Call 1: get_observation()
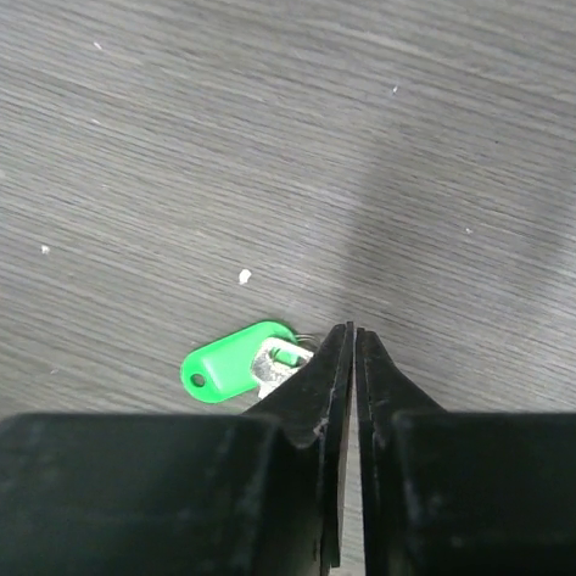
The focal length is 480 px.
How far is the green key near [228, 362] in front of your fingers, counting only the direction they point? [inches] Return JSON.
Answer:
{"estimate_in": 0.4}
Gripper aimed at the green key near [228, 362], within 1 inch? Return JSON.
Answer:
{"estimate": false}
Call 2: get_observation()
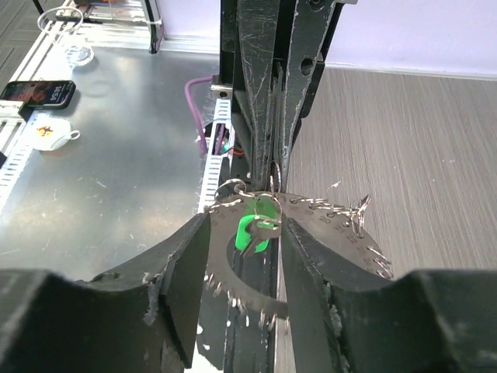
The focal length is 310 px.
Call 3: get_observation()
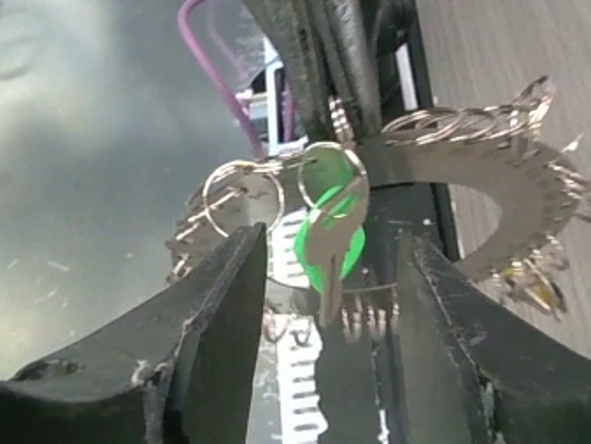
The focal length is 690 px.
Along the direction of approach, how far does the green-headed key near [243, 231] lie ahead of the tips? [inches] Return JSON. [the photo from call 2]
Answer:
{"estimate_in": 0.6}
